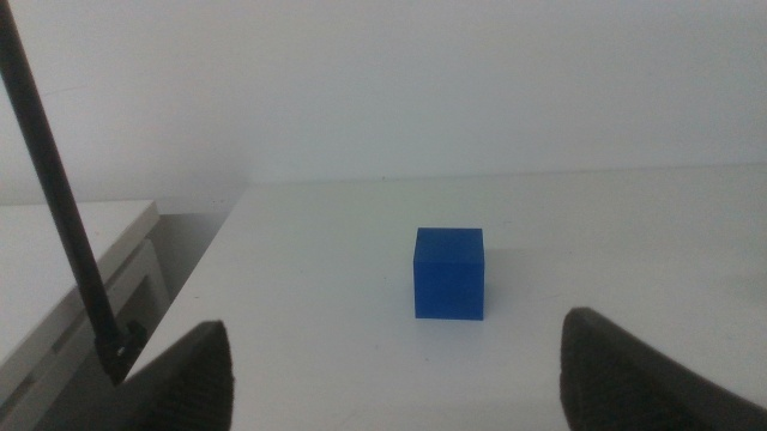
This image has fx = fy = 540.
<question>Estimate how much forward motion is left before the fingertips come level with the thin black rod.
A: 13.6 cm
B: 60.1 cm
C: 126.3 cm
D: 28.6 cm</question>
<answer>D</answer>
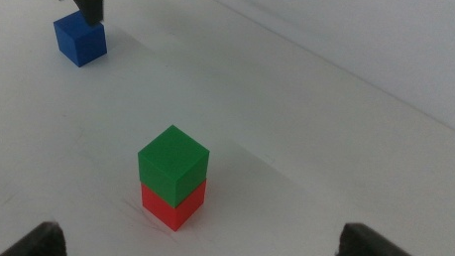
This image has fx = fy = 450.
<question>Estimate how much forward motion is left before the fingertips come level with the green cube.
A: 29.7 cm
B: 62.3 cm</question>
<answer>A</answer>
